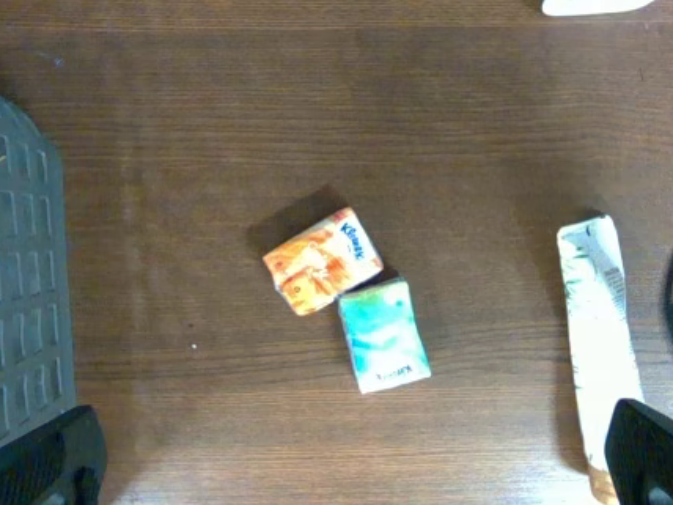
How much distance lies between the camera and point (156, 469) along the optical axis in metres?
0.404

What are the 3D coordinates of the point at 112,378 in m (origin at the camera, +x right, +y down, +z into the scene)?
(-0.173, 0.097, 0.402)

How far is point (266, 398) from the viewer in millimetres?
401

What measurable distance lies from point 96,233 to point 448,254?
0.272 meters

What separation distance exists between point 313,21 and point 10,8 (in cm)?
23.1

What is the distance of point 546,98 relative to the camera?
392 mm

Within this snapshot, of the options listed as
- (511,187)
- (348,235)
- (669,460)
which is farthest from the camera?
(511,187)

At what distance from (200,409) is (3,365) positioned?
0.144 meters

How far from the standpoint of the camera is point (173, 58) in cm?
39.5

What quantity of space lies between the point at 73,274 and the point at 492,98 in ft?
1.156

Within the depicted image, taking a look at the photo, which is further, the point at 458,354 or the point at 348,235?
the point at 458,354

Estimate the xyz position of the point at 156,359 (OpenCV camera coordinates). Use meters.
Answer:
(-0.139, 0.083, 0.401)

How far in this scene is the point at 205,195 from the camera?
398mm

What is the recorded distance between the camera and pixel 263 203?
1.304ft

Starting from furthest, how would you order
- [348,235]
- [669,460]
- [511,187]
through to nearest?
[511,187] → [348,235] → [669,460]

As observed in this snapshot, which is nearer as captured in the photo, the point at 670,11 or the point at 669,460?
the point at 669,460

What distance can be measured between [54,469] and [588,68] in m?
0.433

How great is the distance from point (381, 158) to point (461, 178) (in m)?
0.065

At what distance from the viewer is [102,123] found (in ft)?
1.303

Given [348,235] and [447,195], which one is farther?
[447,195]

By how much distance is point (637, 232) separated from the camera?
39.4cm

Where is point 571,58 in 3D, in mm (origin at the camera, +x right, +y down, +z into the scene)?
(185, -152, 391)

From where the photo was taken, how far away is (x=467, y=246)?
1.299ft
